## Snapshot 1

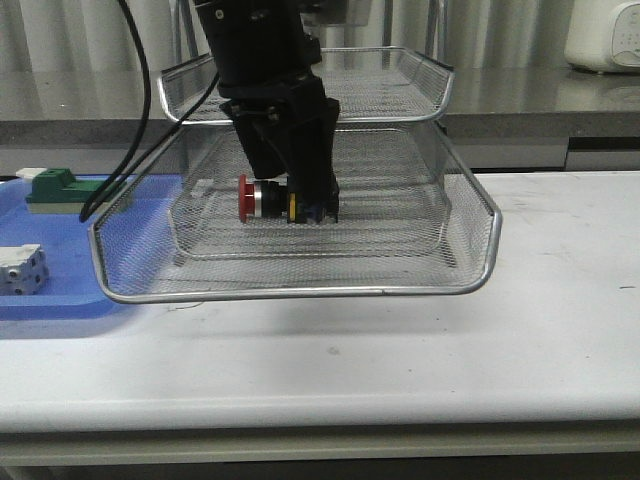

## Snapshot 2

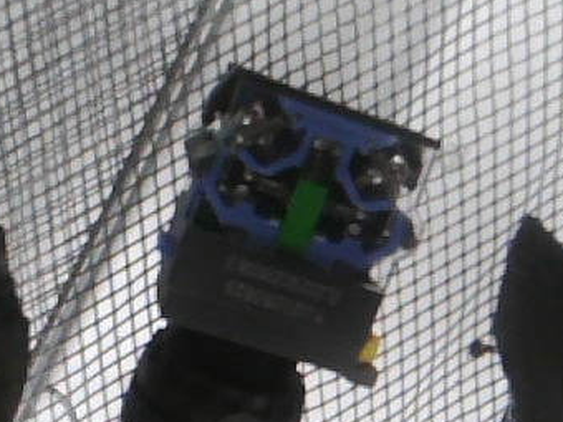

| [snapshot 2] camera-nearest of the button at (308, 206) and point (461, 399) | button at (308, 206) |
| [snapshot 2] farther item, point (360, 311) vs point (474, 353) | point (474, 353) |
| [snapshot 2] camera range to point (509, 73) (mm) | 236 |
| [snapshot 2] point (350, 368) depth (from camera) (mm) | 128 |
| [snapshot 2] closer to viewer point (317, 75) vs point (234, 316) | point (234, 316) |
